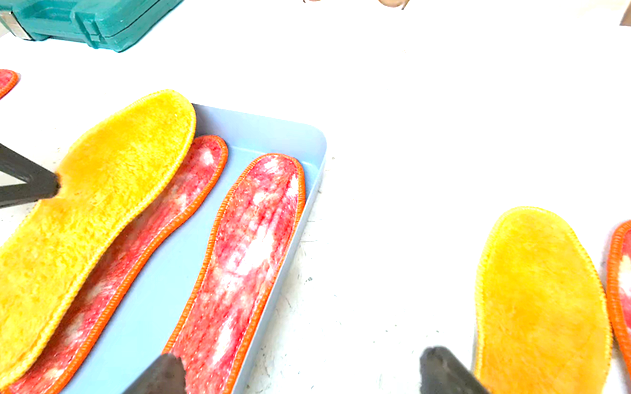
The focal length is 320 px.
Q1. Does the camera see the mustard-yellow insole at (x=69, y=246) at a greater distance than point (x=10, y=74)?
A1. No.

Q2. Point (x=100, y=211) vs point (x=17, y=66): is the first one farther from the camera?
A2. No.

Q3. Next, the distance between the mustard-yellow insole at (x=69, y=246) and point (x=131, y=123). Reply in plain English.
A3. That's roughly 11.8 centimetres.

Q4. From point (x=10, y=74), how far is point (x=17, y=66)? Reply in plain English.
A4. I get 4.8 centimetres.

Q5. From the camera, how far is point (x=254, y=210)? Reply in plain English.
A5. 27.1 centimetres, roughly.

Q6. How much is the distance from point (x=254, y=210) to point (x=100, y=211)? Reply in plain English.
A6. Roughly 12.9 centimetres in a straight line.

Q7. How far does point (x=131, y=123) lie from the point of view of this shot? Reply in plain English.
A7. I'd estimate 29.7 centimetres.

